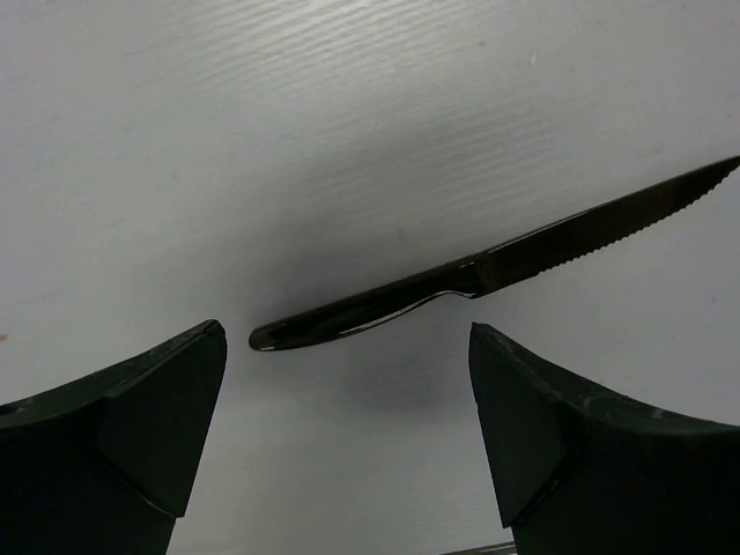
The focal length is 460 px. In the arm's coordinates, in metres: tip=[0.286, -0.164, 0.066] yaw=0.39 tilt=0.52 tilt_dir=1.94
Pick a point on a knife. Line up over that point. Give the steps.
Knife: pixel (474, 276)
Going straight down, the gripper lands at: (349, 273)
Gap right in the image: about 0.056 m
Gap up in the image: about -0.001 m
Image right, in the arm's axes = (cos(yaw), sin(yaw)) = (cos(0.39), sin(0.39)) = (0.925, 0.380)
Image up, in the arm's axes = (-sin(yaw), cos(yaw)) = (-0.380, 0.925)
Move = gap right * image right + gap up * image up = 0.056 * (0.925, 0.380) + (-0.001) * (-0.380, 0.925) = (0.052, 0.020) m
New position = tip + move = (0.286, -0.164) + (0.052, 0.020) = (0.338, -0.144) m
Distance to move = sqrt(0.052^2 + 0.020^2) = 0.056 m
Lined up already (within 0.02 m)? 0.056 >= 0.02, so no
